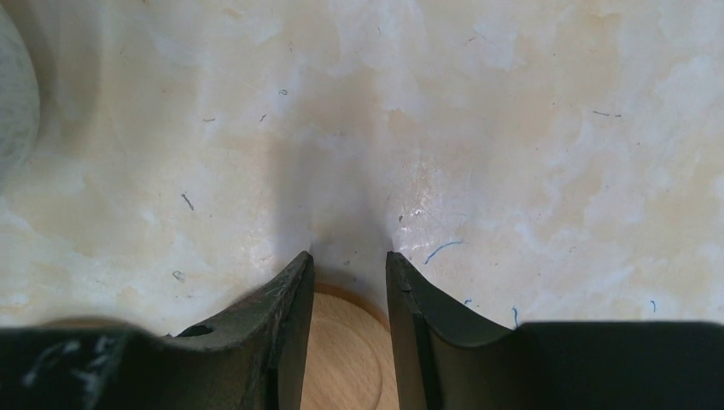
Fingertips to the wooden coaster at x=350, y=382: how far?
Roughly 57 millimetres
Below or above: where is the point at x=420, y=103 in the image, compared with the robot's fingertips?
Above
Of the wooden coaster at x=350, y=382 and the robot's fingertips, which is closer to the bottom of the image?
The wooden coaster at x=350, y=382
